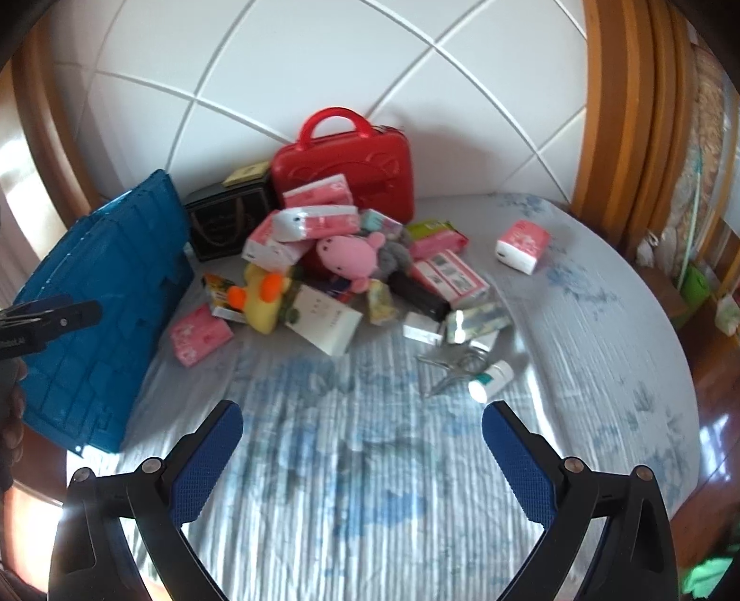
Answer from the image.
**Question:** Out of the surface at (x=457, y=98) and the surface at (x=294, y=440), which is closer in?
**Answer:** the surface at (x=294, y=440)

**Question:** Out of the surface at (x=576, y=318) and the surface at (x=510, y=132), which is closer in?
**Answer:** the surface at (x=576, y=318)

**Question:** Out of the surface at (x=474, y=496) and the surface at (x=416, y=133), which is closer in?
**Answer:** the surface at (x=474, y=496)

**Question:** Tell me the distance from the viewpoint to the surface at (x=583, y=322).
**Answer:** 43 centimetres

